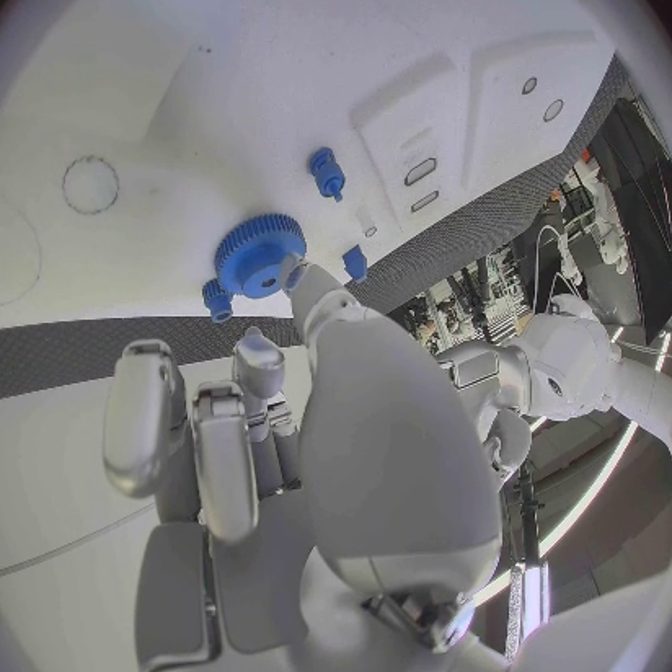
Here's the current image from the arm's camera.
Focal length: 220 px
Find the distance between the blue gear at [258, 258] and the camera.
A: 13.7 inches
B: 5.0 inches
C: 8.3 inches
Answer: B: 5.0 inches
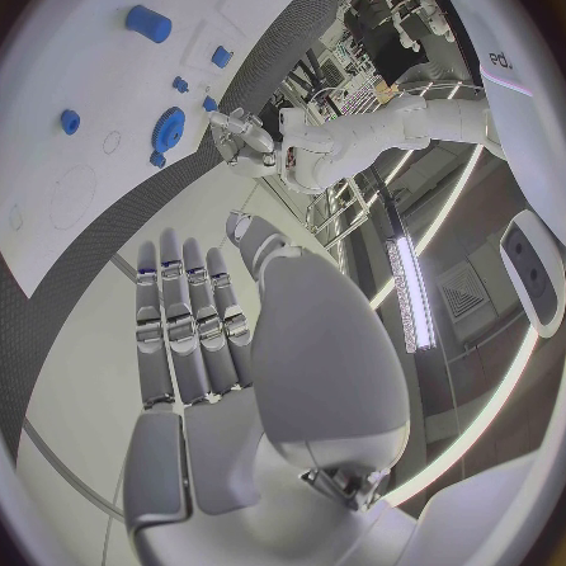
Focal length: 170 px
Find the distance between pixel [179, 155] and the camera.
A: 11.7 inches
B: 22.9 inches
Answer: A: 11.7 inches
